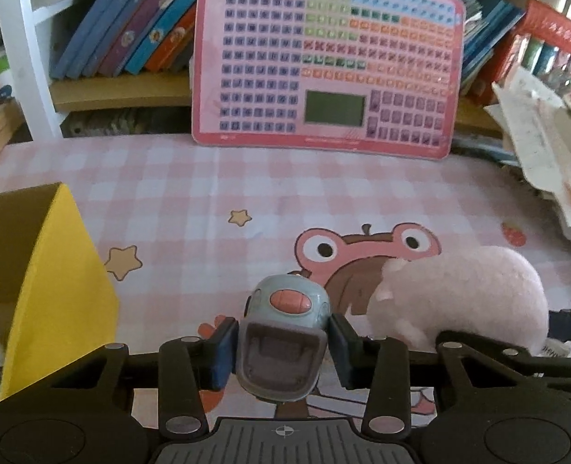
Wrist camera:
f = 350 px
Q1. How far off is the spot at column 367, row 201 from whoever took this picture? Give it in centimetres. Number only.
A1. 34.3

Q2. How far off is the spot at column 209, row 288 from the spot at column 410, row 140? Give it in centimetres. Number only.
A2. 29.5

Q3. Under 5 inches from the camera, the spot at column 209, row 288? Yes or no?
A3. No.

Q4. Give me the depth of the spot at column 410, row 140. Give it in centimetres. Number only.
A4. 39.5

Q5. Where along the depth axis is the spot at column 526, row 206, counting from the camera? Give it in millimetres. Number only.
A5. 379

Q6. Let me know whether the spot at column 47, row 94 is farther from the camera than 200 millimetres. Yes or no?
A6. Yes.

